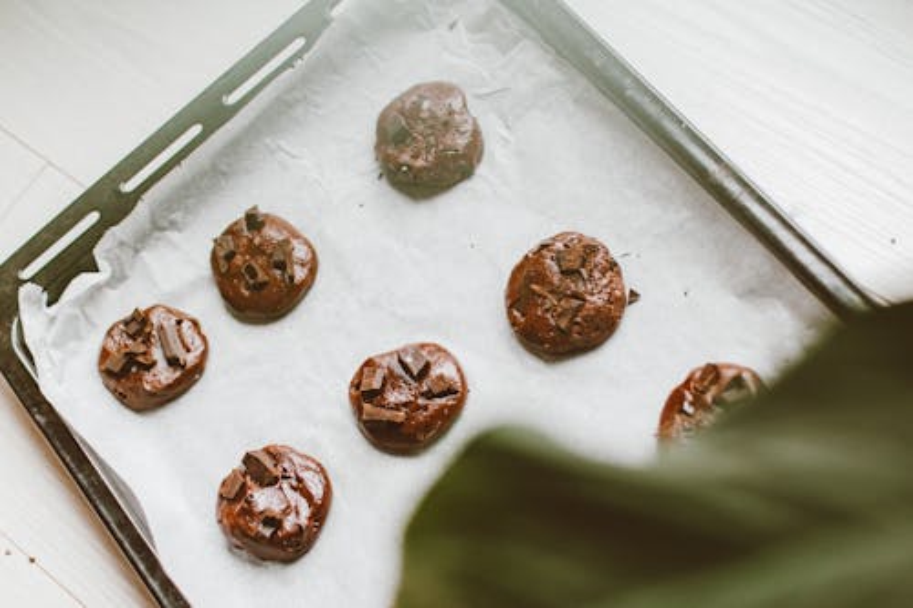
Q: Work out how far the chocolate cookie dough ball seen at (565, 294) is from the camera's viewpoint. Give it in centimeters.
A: 80.5
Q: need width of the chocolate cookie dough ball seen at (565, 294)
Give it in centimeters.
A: 7.5
